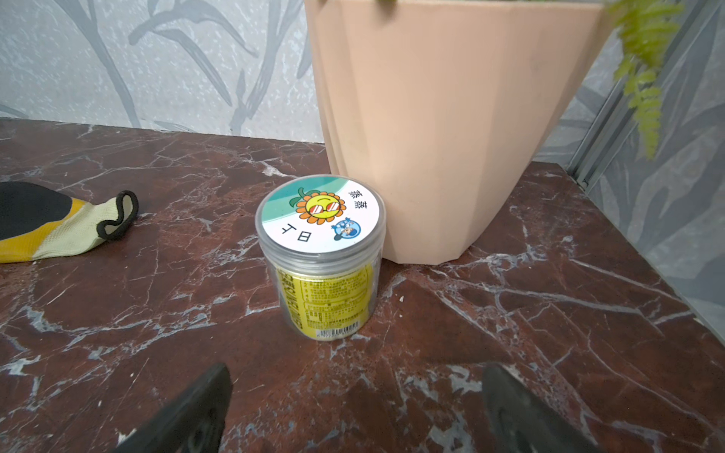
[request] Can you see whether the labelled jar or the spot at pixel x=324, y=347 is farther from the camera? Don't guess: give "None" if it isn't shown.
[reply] The spot at pixel x=324, y=347
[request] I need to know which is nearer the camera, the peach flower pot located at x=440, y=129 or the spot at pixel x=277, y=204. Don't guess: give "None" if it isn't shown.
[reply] The peach flower pot located at x=440, y=129
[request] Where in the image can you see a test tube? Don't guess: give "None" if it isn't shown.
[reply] None
